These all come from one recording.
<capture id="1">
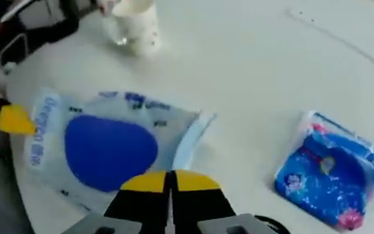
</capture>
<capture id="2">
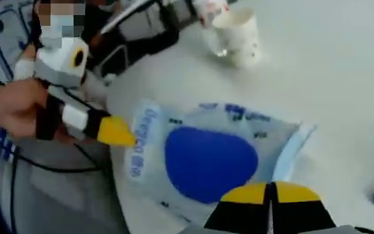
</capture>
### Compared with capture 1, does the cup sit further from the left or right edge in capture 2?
left

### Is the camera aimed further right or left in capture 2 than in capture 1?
left

